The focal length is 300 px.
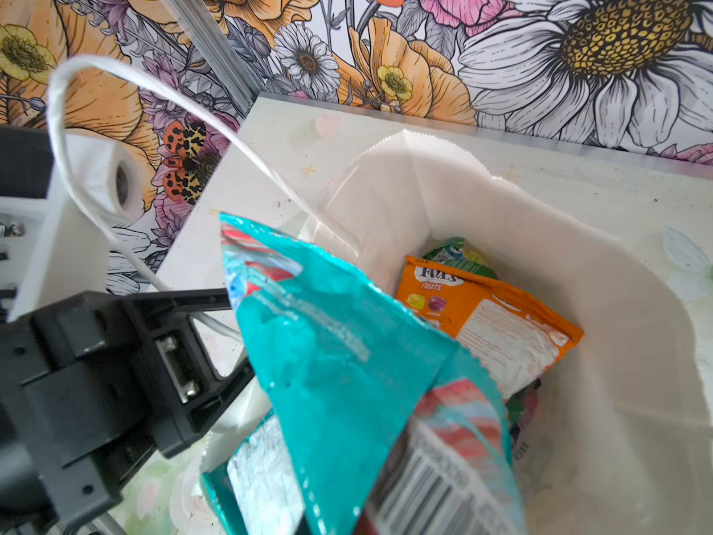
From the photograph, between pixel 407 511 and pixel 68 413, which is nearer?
pixel 407 511

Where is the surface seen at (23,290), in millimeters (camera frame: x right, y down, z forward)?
(-131, 9, 127)

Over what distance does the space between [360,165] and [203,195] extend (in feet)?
1.715

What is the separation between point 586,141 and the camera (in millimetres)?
410

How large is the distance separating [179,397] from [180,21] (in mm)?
624

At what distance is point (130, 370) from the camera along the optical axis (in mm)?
128

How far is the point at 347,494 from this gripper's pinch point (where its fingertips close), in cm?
3.5

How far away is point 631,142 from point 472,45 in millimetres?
244

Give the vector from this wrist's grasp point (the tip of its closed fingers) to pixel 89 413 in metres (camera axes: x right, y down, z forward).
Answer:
(-0.097, -0.008, 0.013)

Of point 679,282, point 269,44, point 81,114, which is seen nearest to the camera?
point 679,282

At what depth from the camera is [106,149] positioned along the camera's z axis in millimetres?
146

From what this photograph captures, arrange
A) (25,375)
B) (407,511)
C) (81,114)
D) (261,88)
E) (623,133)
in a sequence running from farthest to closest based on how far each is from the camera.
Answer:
1. (261,88)
2. (81,114)
3. (623,133)
4. (25,375)
5. (407,511)

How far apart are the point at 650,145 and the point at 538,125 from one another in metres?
0.138

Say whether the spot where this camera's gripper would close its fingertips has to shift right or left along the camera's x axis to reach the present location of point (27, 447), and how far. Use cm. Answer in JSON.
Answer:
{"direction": "left", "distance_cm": 11.0}

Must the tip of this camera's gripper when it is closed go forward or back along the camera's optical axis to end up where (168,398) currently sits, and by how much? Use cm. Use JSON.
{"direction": "forward", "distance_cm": 3.9}

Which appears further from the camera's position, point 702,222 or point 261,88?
point 261,88

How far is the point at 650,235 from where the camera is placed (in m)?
0.340

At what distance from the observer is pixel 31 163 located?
0.137 m

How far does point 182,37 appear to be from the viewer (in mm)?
544

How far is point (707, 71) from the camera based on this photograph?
28.4 cm

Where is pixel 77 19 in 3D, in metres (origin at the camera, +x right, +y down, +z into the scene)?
(-0.367, -0.306, 0.436)

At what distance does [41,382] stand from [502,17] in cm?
45.9

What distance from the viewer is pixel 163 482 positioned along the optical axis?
0.432 metres

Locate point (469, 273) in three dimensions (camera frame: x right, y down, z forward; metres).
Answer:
(0.088, 0.005, 0.225)

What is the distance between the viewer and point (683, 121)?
33.1 cm

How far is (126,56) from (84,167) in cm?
48.6

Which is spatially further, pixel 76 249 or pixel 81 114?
pixel 81 114
